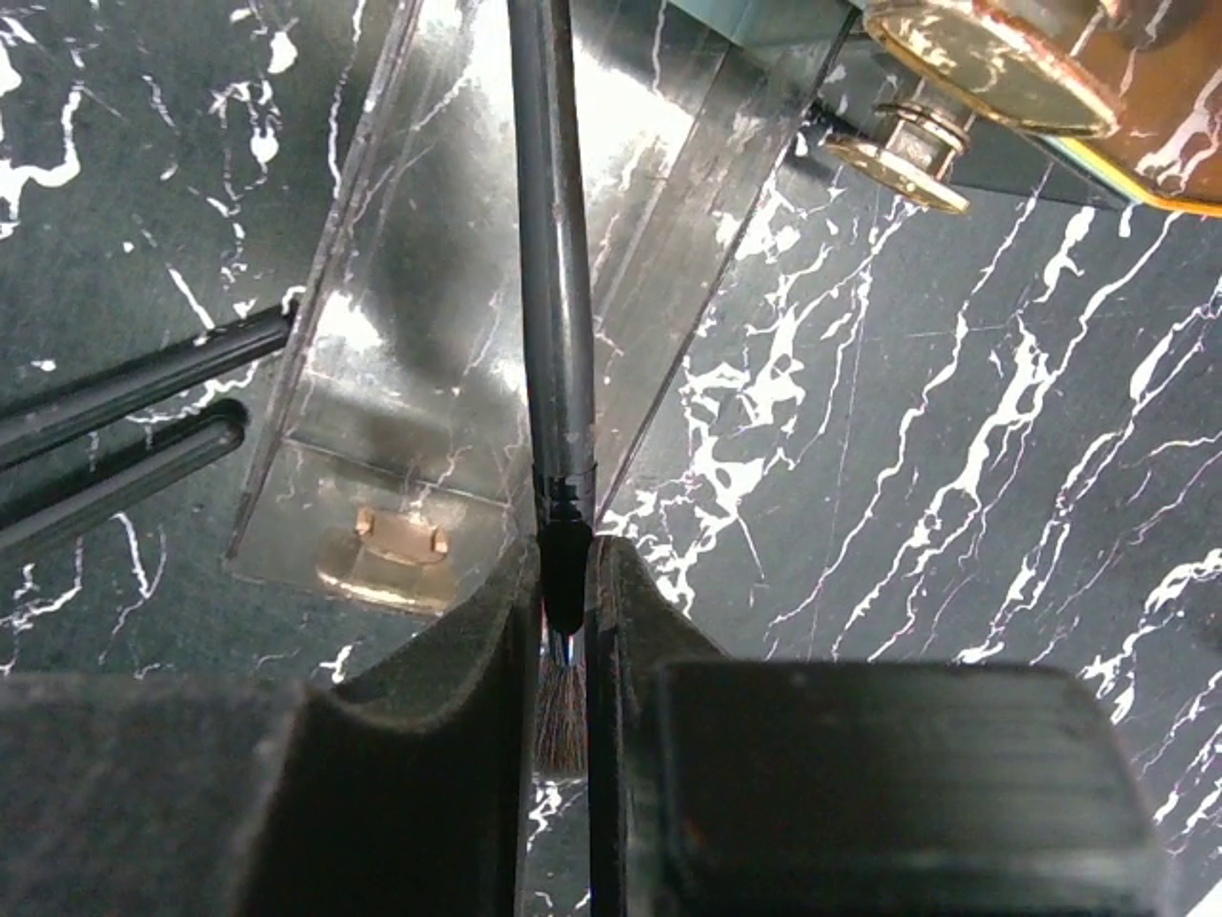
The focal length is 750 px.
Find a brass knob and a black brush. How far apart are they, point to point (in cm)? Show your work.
Brass knob: at (999, 52), depth ≈ 10.1 cm
Black brush: at (558, 319), depth ≈ 12.3 cm
Offset in the image plane ≈ 6.9 cm
Depth offset = 12.3 − 10.1 = 2.2 cm
Distance = √(offset in the image plane² + depth offset²) = √(6.9² + 2.2²) = 7.2 cm
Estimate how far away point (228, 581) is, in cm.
23.3
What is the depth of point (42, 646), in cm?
22.7
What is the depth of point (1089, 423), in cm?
29.4
